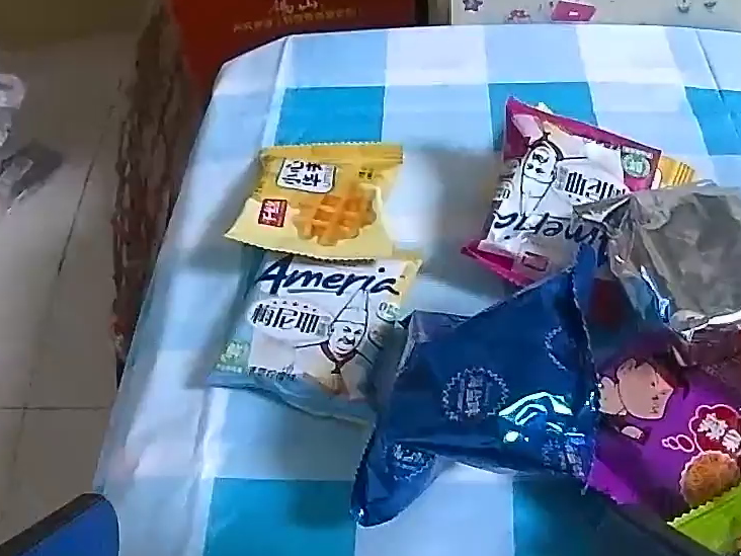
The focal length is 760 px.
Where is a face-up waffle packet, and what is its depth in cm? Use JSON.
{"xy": [561, 163], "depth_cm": 29.7}
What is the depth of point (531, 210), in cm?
29.8
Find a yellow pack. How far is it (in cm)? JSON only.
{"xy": [319, 194], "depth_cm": 31.8}
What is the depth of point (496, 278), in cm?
31.0
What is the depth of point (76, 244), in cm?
71.4
